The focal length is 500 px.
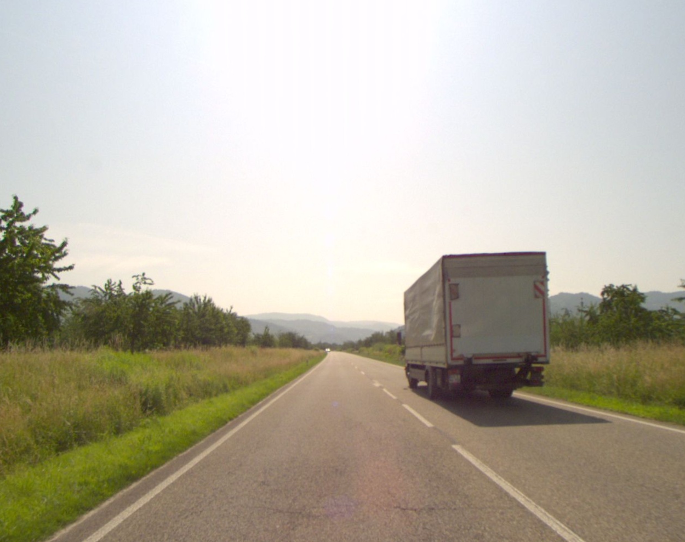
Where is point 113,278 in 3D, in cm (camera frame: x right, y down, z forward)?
(-2382, 100, 5213)

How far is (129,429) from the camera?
10421mm

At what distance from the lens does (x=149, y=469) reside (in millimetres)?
6715

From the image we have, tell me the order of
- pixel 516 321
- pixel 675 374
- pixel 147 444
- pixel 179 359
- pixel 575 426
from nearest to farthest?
pixel 147 444 → pixel 575 426 → pixel 516 321 → pixel 675 374 → pixel 179 359

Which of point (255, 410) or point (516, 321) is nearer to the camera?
point (516, 321)

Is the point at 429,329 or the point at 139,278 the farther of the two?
the point at 139,278

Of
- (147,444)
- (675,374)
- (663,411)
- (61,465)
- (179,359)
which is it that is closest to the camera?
(61,465)

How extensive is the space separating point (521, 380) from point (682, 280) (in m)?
20.7

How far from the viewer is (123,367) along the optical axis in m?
13.9

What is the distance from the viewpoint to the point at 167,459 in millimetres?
7335

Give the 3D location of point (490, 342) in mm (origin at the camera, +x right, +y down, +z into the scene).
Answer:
(3123, 1540, 10485)

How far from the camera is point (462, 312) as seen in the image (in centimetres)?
1053

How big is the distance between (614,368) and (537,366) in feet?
20.8

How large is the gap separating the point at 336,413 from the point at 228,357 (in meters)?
18.2

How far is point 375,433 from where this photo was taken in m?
9.73

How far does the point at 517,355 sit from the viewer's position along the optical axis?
10380mm

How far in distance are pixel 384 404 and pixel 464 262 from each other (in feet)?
19.4

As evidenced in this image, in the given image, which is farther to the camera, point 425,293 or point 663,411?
point 425,293

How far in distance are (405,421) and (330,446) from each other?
3.08 m

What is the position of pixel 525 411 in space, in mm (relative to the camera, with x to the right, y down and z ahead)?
(4545, 3490, 12006)

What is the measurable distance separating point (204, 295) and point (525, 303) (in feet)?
149

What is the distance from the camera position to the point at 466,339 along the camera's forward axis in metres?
10.4

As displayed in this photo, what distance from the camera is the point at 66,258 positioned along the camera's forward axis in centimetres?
2275
